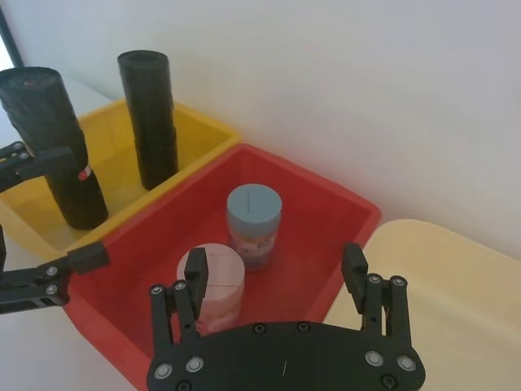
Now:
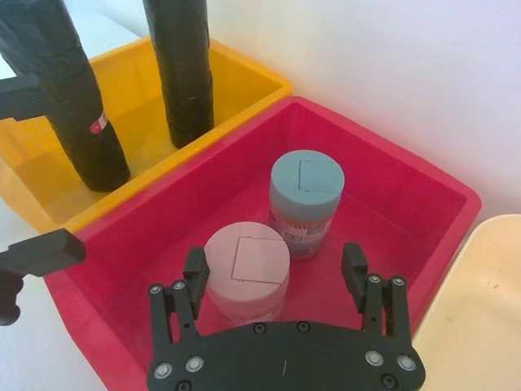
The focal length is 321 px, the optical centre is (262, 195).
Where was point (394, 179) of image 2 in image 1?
[320, 202]
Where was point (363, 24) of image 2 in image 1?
[287, 91]
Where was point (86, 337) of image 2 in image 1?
[94, 327]
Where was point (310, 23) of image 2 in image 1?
[250, 89]
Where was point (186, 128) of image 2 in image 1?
[155, 172]
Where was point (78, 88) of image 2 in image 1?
[72, 145]
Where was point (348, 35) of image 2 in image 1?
[278, 98]
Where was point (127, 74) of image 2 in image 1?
[102, 131]
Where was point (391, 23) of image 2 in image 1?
[306, 91]
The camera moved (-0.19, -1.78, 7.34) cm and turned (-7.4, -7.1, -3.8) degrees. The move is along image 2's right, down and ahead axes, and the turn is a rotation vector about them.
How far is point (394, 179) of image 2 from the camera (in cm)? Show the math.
Same point in image 1: (320, 202)
Lens distortion: small
Corrected for the turn = (320, 202) rotated by (7.4, 7.1, 3.8) degrees = (363, 165)
Parallax in x = 363 - 394 = -31 px
Pixels from centre = 363 - 262 = 101 px
Depth = (focal length * move right - pixels from centre * move ahead) / parallax = (321 * (-0.19) - 101 * 7.34) / (-31) = (-60.99 - 741.34) / (-31) = -802.33 / (-31) = 25.9 cm
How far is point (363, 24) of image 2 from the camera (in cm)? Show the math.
Same point in image 1: (287, 91)
Lens distortion: small
Corrected for the turn = (287, 91) rotated by (7.4, 7.1, 3.8) degrees = (339, 44)
Parallax in x = 339 - 363 = -24 px
Pixels from centre = 339 - 262 = 77 px
Depth = (focal length * move right - pixels from centre * move ahead) / parallax = (321 * (-0.19) - 77 * 7.34) / (-24) = (-60.99 - 565.18) / (-24) = -626.17 / (-24) = 26.1 cm
